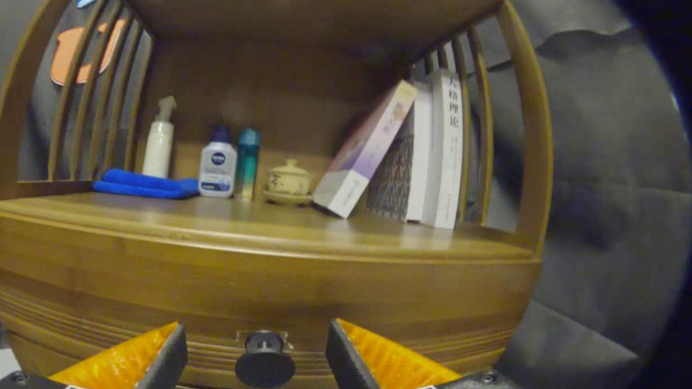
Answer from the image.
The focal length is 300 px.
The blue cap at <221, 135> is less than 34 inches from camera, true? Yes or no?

yes

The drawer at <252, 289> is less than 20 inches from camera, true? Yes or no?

yes

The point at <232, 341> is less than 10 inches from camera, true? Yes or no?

yes

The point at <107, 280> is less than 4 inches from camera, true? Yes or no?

no

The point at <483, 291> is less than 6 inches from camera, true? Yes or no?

no

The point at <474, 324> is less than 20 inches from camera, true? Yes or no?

yes

